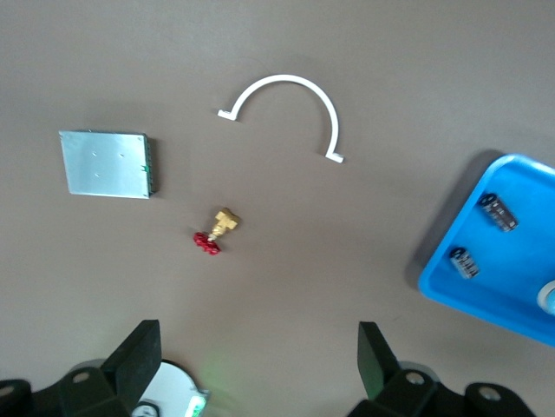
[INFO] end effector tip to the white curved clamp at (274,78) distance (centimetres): 41.2
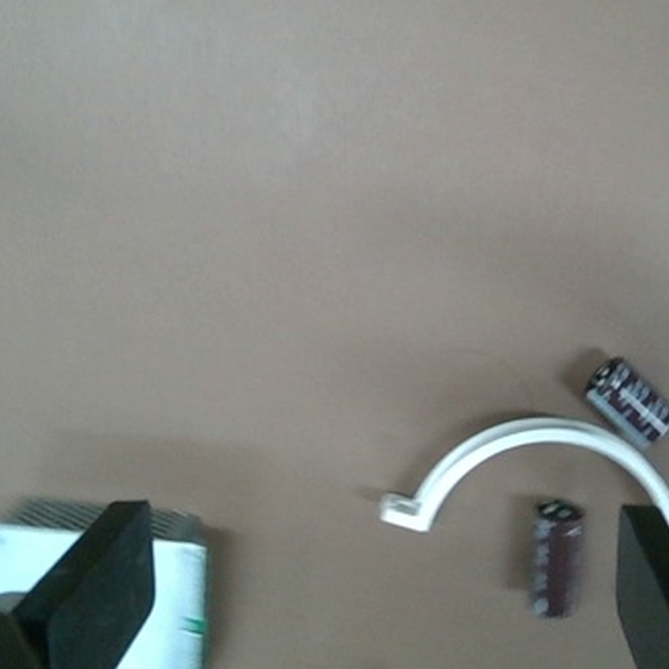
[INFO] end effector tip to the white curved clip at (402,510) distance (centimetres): 32.1
